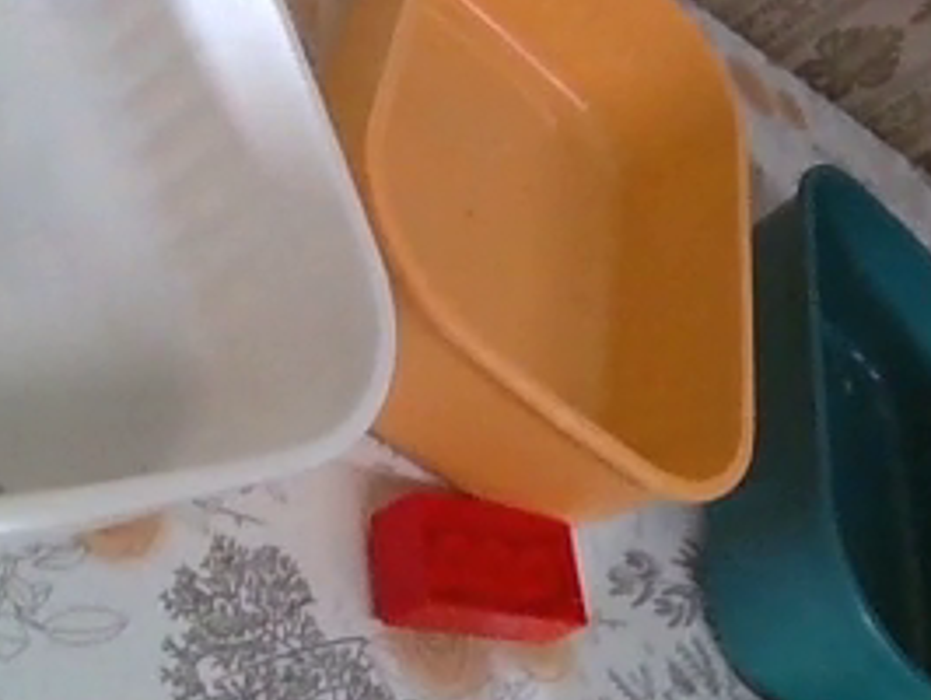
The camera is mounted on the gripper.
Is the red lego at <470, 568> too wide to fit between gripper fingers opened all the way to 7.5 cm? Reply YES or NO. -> NO
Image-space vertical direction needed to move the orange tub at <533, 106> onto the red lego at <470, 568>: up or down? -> Down
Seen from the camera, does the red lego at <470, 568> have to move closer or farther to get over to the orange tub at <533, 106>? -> Farther
